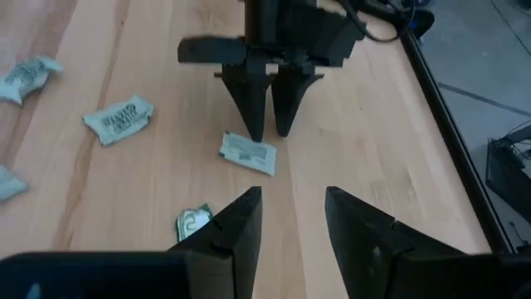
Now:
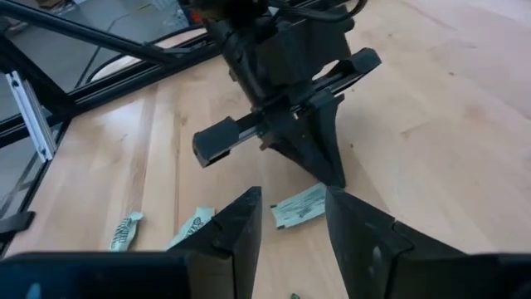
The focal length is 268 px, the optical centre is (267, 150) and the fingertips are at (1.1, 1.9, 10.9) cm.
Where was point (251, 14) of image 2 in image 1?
out of view
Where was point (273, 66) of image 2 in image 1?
[301, 28]
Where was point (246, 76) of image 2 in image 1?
[260, 12]
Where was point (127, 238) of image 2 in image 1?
[32, 83]
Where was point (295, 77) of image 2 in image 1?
[314, 48]
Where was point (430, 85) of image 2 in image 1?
[347, 107]
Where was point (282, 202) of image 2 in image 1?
[233, 134]
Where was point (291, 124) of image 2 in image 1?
[264, 73]
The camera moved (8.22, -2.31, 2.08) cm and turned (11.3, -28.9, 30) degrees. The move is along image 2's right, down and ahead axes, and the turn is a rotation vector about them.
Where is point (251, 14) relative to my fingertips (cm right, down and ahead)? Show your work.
In image 1: out of view, so can't triangulate
Estimated depth ≈ 20.2 cm
Right of the camera = (x - centre x) * depth / focal length = (251 - 267) * 20.2 / 268 = -1.2 cm
Down from the camera = (y - centre y) * depth / focal length = (14 - 150) * 20.2 / 268 = -10.3 cm
Offset = (right, down, depth) - fingertips = (-1.2, -10.3, 20.2) - (1.1, 1.9, 10.9) = (-2.3, -12.2, 9.3) cm
Would closing now pinch that exact spot? no
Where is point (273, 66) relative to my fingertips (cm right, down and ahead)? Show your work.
In image 1: (301, 28)
Lens distortion: small
Corrected for the turn = (301, 28) rotated by (-11.3, 28.9, -30) degrees = (382, 37)
Disparity in x = 382 - 273 = 109 px
Pixels from centre = 382 - 267 = 115 px
Depth = (focal length * move right - pixels from centre * move ahead) / disparity = (268 * 8.22 - 115 * 2.08) / 109 = (2202.96 - 239.2) / 109 = 1963.76 / 109 = 18.0 cm
Right of the camera = (x - centre x) * depth / focal length = (273 - 267) * 18.0 / 268 = 0.4 cm
Down from the camera = (y - centre y) * depth / focal length = (66 - 150) * 18.0 / 268 = -5.6 cm
Offset = (right, down, depth) - fingertips = (0.4, -5.6, 18.0) - (1.1, 1.9, 10.9) = (-0.7, -7.5, 7.1) cm
Would closing now pinch that exact spot? no
